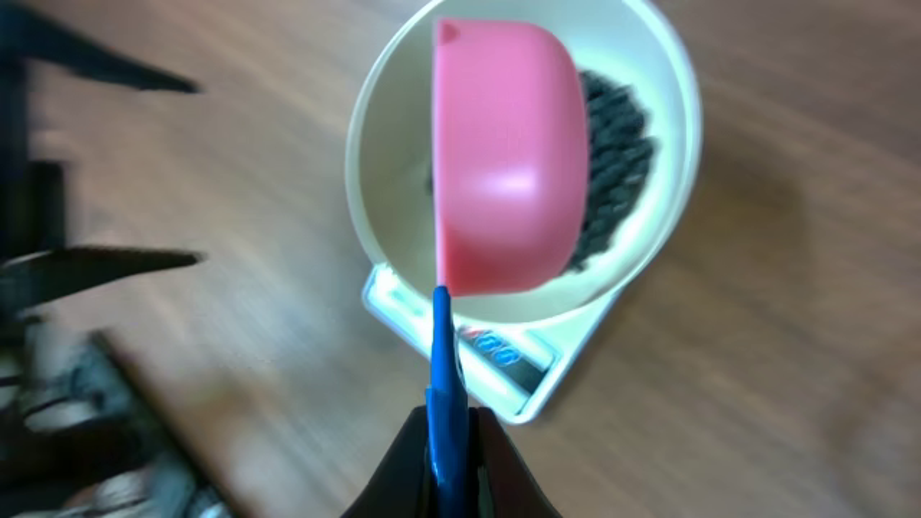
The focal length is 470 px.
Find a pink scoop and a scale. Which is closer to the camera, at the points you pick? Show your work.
Pink scoop: pixel (510, 128), depth ~ 11.3 cm
Scale: pixel (515, 359), depth ~ 29.9 cm
Compare the depths: 11.3 < 29.9
Closer to the camera: pink scoop
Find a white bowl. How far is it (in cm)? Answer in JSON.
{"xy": [615, 33], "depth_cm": 21.4}
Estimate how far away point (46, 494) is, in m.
0.388
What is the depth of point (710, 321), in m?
0.268
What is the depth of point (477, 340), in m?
0.312
